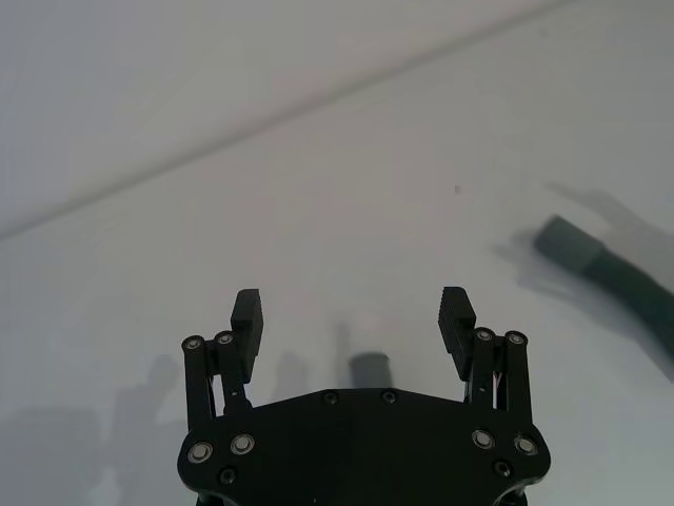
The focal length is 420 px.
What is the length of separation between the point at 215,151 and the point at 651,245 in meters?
0.369

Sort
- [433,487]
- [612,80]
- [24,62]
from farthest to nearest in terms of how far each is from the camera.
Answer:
[612,80] → [24,62] → [433,487]

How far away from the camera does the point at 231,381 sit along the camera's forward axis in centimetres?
13.2

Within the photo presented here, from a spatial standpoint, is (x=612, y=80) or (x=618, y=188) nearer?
(x=618, y=188)

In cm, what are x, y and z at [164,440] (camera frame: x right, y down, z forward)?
(-9.8, 10.6, 23.5)

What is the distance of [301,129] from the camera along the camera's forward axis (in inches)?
15.16

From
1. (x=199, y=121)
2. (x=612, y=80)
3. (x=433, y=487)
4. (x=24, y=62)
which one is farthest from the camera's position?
(x=612, y=80)

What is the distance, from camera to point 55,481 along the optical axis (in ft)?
0.727

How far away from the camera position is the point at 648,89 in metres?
0.438

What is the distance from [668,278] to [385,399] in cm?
30.8

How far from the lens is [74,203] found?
33.5 centimetres

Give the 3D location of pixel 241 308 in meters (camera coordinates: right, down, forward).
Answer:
(-0.036, 0.021, 0.159)

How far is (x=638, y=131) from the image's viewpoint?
1.317ft

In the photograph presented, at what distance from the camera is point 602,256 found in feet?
1.010

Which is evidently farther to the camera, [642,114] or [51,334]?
[642,114]

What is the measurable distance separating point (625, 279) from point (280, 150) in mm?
291

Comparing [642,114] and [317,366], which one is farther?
[642,114]

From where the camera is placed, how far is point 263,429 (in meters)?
0.105

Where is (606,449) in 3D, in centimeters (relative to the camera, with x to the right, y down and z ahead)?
(16.0, 11.5, 24.3)

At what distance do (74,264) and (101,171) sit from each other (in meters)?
0.079

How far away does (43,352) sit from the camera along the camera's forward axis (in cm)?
26.4

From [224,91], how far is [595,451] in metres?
0.372

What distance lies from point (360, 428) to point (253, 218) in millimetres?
244
